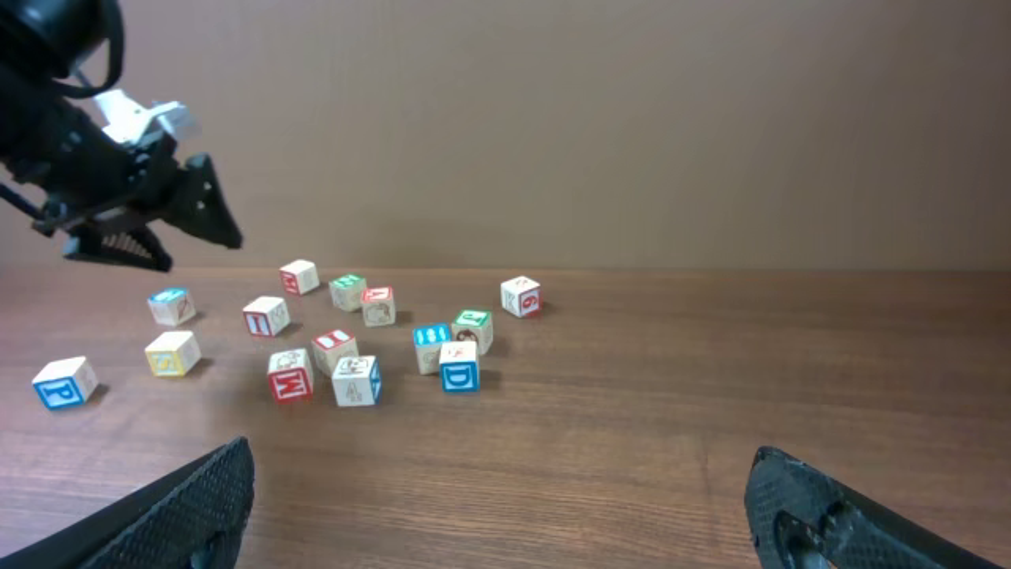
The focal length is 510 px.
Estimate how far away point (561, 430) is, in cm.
36.8
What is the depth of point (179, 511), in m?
0.07
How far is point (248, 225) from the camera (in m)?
0.68
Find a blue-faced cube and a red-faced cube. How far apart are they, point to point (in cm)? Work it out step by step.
Blue-faced cube: pixel (65, 384), depth ≈ 42.7 cm
Red-faced cube: pixel (289, 372), depth ≈ 41.1 cm
Gap in the image plane ≈ 19.7 cm
Depth gap = 42.7 - 41.1 = 1.6 cm
Distance = √(gap in the image plane² + depth gap²) = √(19.7² + 1.6²) = 19.8 cm
